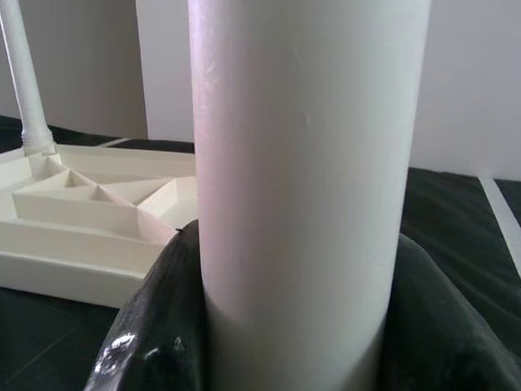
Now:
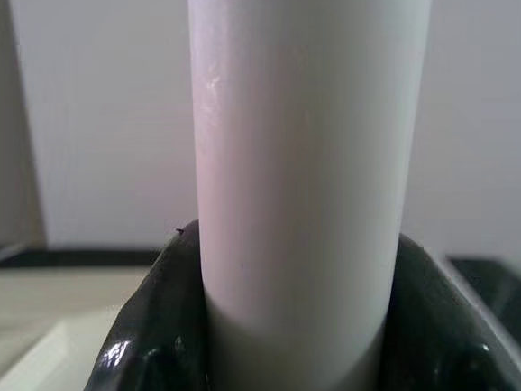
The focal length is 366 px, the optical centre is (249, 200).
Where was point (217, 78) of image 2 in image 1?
moved
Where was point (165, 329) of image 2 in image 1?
on the gripper
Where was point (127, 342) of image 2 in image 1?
on the gripper
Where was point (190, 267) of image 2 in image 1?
on the gripper
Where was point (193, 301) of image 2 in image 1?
on the gripper
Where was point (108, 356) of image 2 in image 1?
on the gripper
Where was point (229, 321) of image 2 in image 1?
on the gripper
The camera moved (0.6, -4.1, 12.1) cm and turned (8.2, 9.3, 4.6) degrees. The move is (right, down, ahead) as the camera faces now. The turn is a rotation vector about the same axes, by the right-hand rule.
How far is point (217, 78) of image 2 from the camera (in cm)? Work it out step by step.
Same point in image 1: it moved, so can't triangulate
Depth ≈ 5.7 cm
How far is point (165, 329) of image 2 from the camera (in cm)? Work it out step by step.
Same point in image 1: it moves with the camera, so can't triangulate
Depth ≈ 5.7 cm
